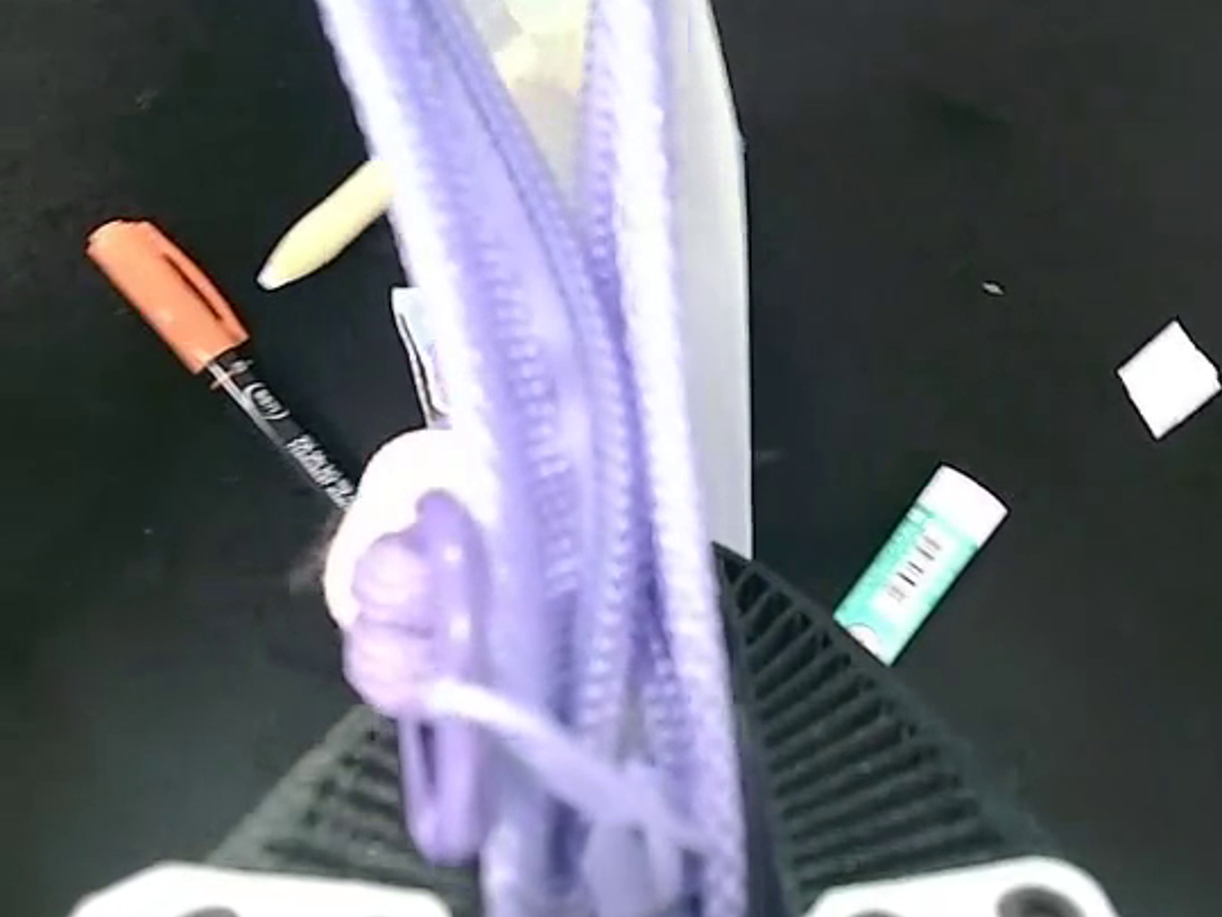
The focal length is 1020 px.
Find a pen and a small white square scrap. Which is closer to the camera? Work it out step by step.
Pen: pixel (342, 236), depth ≈ 26.3 cm
Small white square scrap: pixel (1171, 381), depth ≈ 29.0 cm
Depths: 26.3 < 29.0
Closer: pen
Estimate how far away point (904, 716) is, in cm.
10.0
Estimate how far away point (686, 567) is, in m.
0.104
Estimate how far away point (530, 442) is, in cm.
9.7
